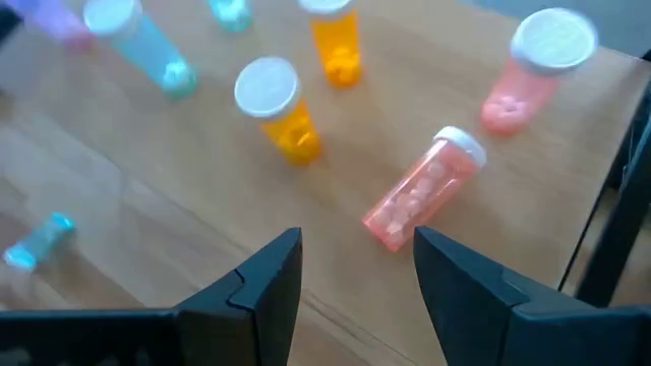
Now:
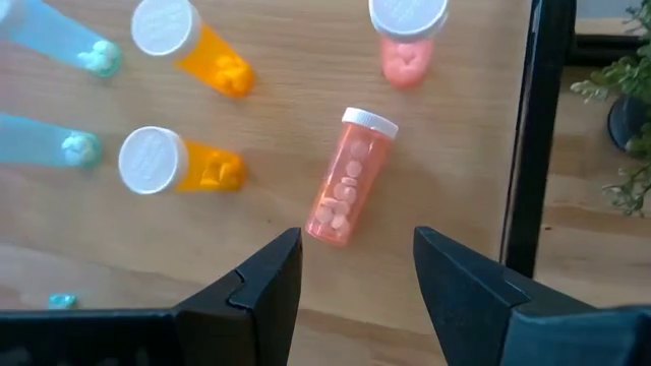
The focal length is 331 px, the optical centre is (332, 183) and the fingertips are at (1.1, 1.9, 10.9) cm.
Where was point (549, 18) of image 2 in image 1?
out of view
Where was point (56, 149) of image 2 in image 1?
[161, 67]
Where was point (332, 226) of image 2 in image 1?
[387, 229]
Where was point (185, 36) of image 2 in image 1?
[342, 3]
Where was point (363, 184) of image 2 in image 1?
[431, 203]
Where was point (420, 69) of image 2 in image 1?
[518, 121]
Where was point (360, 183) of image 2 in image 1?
[427, 201]
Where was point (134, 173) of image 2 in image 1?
[248, 92]
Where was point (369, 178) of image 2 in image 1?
[440, 199]
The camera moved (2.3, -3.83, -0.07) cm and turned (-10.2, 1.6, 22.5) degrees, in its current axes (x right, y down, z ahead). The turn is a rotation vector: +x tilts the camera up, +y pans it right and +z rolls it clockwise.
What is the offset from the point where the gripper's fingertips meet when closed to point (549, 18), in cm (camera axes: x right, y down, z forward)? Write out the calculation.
Match in image 1: out of view, so can't triangulate
Depth by eye ≈ 12.5 cm
Right of the camera = (x - centre x) · depth / focal length = (549 - 332) · 12.5 / 331 = 8.2 cm
Down from the camera = (y - centre y) · depth / focal length = (18 - 183) · 12.5 / 331 = -6.2 cm
Offset = (right, down, depth) - fingertips = (8.2, -6.2, 12.5) - (1.1, 1.9, 10.9) = (7.1, -8.1, 1.6) cm
Is that point where the fingertips would close? no
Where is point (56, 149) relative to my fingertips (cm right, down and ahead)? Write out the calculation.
Match in image 1: (161, 67)
Lens distortion: small
Corrected for the turn = (161, 67) rotated by (10.2, -1.6, -22.5) degrees = (92, 80)
Disparity in y = 80 - 149 = -69 px
Pixels from centre = 80 - 183 = -103 px
Depth = (focal length · move down - pixels from centre · move ahead) / disparity = (331 · (-3.83) - (-103) · (-0.07)) / (-69) = (-1267.73 - 7.21) / (-69) = -1274.94 / (-69) = 18.5 cm
Right of the camera ≈ -15.7 cm
Down from the camera ≈ -1.9 cm
Offset = (right, down, depth) - fingertips = (-15.7, -1.9, 18.5) - (1.1, 1.9, 10.9) = (-16.8, -3.8, 7.6) cm
Is that point where the fingertips would close? no
